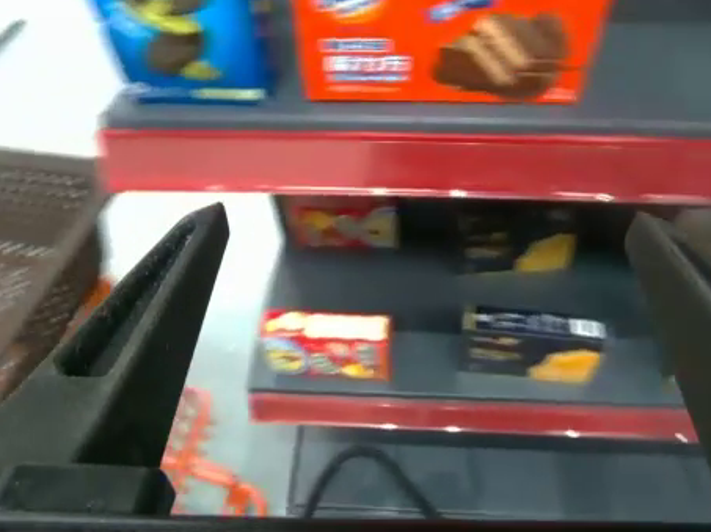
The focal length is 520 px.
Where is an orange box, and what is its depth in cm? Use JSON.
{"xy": [468, 35], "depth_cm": 29.9}
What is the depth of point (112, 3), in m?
0.289
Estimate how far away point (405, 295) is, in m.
0.808
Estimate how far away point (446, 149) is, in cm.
31.9
